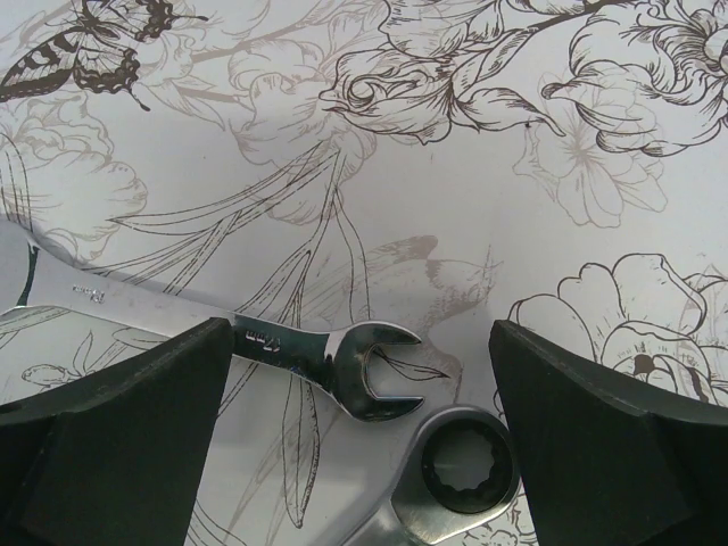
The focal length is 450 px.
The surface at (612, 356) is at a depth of 0.153 m.
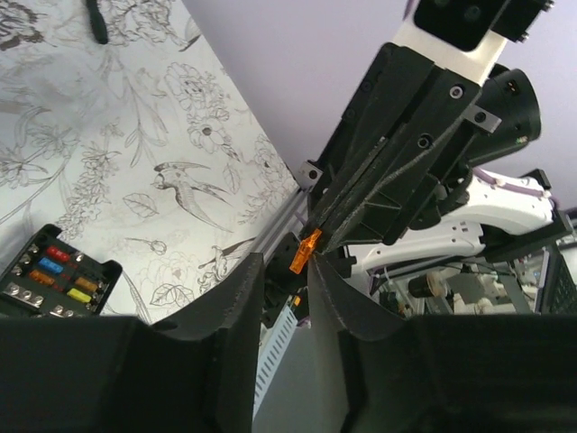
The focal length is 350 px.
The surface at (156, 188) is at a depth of 0.483 m.
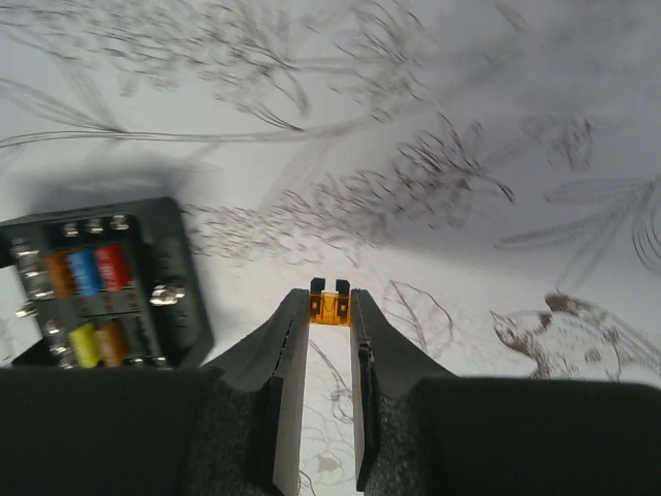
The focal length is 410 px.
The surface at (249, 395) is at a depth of 0.046 m.
